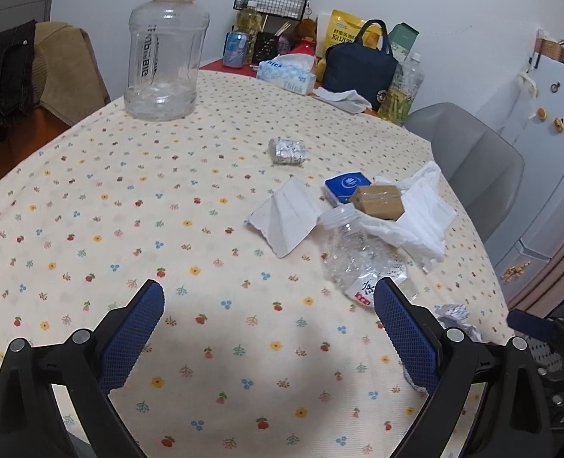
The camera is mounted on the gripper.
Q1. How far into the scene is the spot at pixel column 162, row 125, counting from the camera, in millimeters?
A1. About 328 millimeters.

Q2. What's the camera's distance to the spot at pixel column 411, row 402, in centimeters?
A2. About 15 centimeters from the camera.

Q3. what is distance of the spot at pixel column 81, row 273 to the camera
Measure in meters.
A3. 0.15 meters from the camera.

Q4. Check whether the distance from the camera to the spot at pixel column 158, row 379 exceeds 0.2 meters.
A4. nope

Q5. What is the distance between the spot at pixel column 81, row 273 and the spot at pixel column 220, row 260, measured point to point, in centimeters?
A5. Close to 11 centimeters.

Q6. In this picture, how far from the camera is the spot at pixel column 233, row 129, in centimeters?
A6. That's 37 centimeters.

